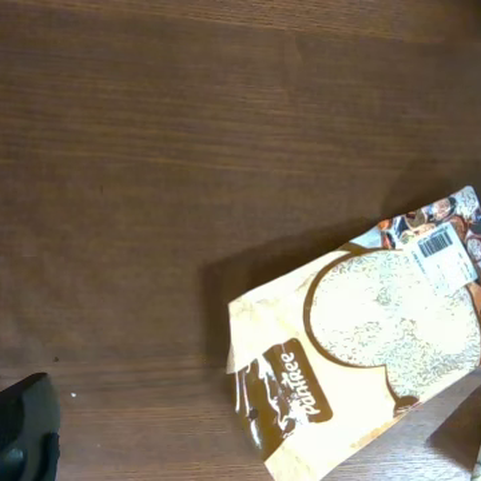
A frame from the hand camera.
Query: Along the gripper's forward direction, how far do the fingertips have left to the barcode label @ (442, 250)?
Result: 22.5 cm
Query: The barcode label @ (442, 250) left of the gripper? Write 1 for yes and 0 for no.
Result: 0
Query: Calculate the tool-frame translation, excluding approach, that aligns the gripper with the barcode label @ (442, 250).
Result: 12.9 cm to the right, 8.0 cm down
